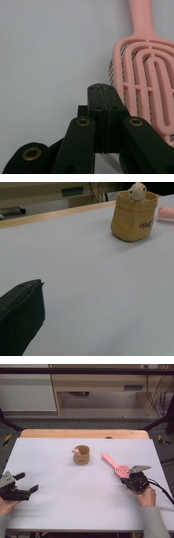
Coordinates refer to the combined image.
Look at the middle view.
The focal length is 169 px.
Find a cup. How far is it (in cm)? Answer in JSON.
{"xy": [134, 216], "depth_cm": 29.5}
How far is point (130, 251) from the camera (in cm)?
30.3
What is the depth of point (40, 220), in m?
0.384
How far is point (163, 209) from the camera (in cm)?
41.2
